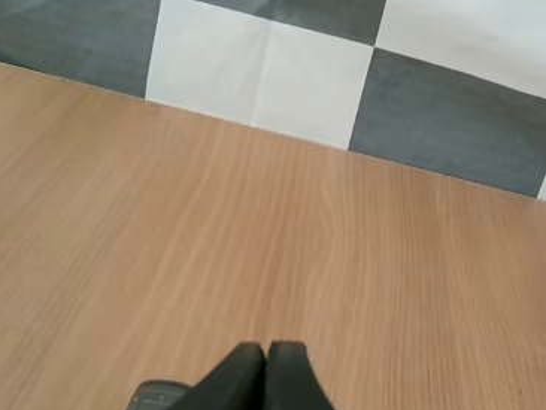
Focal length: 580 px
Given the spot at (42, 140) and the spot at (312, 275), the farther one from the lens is the spot at (42, 140).
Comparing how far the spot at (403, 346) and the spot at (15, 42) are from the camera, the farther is the spot at (15, 42).
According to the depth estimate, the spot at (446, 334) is 30.8 centimeters from the camera.
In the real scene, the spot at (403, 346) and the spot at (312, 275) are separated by 6.4 centimeters, point to point.
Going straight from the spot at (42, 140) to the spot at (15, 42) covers 11.1 centimeters.
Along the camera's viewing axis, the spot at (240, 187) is 37.9 centimeters out.
